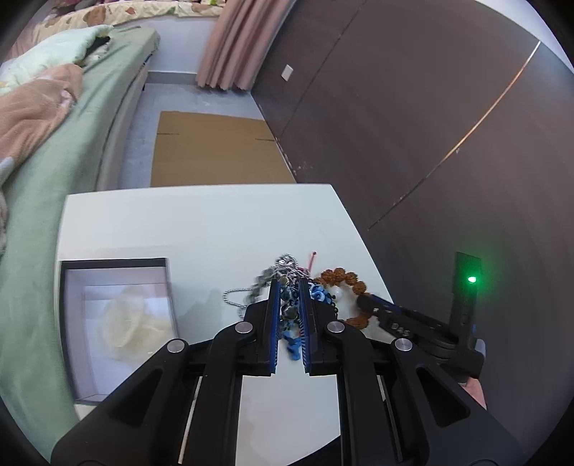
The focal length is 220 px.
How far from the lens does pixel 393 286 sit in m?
0.69

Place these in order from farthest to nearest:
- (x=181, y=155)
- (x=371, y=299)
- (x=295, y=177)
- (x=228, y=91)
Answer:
(x=228, y=91)
(x=295, y=177)
(x=181, y=155)
(x=371, y=299)

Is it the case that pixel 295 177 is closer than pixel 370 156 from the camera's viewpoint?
No

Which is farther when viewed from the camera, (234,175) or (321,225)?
(234,175)

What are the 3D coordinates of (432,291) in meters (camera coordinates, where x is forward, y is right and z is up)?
(0.556, 0.449, -0.192)

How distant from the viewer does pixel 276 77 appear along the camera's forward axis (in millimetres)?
1197

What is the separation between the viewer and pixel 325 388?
206 mm

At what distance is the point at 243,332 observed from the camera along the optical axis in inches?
2.90

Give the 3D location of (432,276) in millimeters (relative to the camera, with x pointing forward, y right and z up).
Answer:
(558, 442, -142)

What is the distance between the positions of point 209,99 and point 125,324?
152.1cm

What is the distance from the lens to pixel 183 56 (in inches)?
41.82

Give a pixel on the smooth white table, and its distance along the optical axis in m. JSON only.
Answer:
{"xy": [201, 229], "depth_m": 0.256}

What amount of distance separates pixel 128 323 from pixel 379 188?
766 millimetres

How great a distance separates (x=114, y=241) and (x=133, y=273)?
71 mm

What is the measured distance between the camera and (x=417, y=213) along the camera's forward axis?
0.60m

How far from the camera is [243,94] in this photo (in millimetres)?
1465

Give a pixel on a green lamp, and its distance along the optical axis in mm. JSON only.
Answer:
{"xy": [471, 279], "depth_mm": 142}

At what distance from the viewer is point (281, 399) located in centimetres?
18.2

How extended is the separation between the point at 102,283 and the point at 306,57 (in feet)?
4.25

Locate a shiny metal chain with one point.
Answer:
(233,295)
